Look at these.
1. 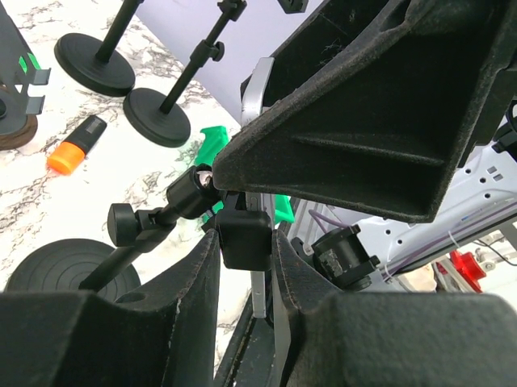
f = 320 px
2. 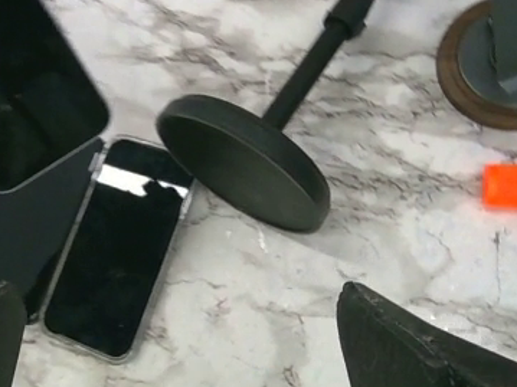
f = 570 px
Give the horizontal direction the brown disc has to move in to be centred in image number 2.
left
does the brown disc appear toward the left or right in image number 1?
left
